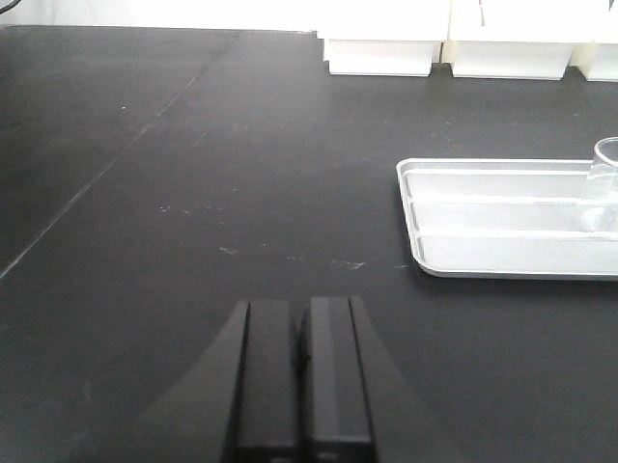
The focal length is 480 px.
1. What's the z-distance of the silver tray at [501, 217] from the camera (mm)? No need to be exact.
358mm from the camera.
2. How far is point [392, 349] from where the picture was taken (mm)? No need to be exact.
Looks like 269mm.
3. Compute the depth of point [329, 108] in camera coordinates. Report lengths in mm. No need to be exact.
Roughly 539mm from the viewpoint.
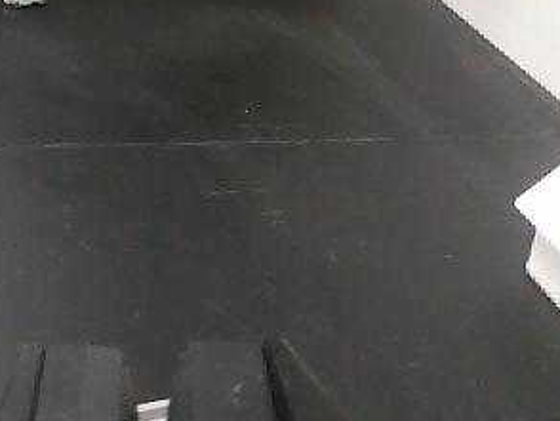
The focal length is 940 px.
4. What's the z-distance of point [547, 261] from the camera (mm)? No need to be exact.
716mm from the camera.
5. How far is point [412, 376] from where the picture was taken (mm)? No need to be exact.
Looks like 637mm.
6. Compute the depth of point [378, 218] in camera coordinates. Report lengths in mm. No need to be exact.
Roughly 778mm from the viewpoint.
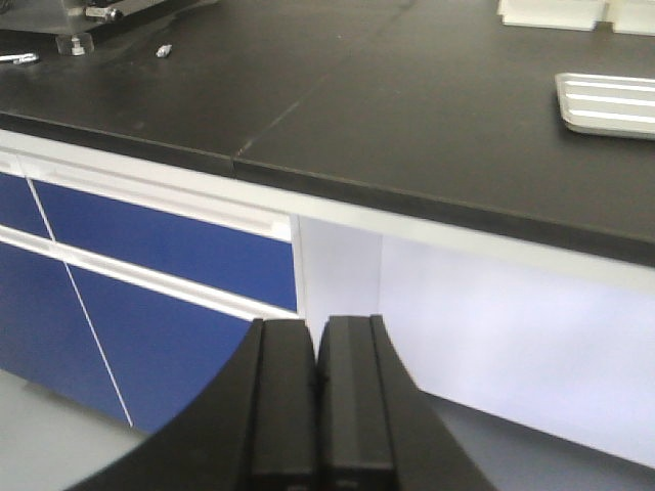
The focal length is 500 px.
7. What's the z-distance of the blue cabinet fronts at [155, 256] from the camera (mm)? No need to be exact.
674mm from the camera.
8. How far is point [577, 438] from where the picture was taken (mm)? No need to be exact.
Looks like 1038mm.
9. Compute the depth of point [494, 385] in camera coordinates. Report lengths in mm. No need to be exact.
Roughly 1055mm from the viewpoint.
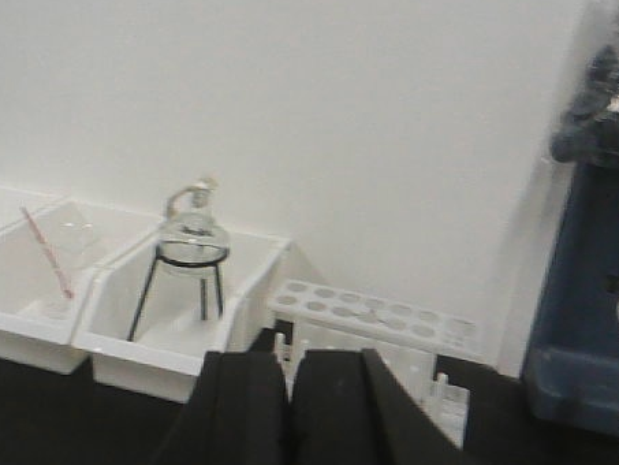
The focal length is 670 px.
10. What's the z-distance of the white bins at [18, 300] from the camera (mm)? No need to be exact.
793mm from the camera.
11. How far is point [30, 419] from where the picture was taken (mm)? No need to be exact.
Looks like 640mm.
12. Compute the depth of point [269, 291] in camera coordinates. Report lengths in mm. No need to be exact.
Roughly 803mm from the viewpoint.
